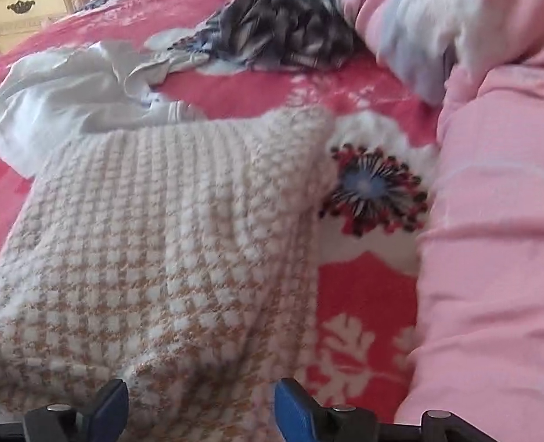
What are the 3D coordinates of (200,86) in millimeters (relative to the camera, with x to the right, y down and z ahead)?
(-88, -178, 544)

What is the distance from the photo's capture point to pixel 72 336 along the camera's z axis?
0.196m

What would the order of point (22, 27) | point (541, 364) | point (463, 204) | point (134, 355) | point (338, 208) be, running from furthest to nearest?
point (22, 27)
point (338, 208)
point (463, 204)
point (134, 355)
point (541, 364)

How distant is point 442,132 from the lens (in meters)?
0.398

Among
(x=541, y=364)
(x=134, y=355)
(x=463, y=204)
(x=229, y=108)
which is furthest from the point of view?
(x=229, y=108)

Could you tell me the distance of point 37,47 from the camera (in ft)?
2.388

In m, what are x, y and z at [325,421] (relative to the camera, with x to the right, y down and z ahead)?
(0.013, 0.042, 0.085)

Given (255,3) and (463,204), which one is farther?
(255,3)

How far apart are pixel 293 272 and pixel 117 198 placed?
12.6 cm

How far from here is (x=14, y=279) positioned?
0.743 feet

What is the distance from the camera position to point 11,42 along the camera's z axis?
1308 mm

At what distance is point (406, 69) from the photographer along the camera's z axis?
1.417 ft

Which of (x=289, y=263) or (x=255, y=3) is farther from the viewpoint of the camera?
(x=255, y=3)

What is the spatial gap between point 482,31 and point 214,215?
24.3cm

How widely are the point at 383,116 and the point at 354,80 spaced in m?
0.099

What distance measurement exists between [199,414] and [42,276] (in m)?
0.116

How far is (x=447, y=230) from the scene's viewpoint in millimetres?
236

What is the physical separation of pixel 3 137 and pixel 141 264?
0.368m

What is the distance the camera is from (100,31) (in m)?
0.747

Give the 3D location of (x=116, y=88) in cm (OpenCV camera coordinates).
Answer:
(-19.4, -17.7, 52.0)

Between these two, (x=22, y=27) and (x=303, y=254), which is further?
(x=22, y=27)

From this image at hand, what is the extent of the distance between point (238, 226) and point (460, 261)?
0.417 ft

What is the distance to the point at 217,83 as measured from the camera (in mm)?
547
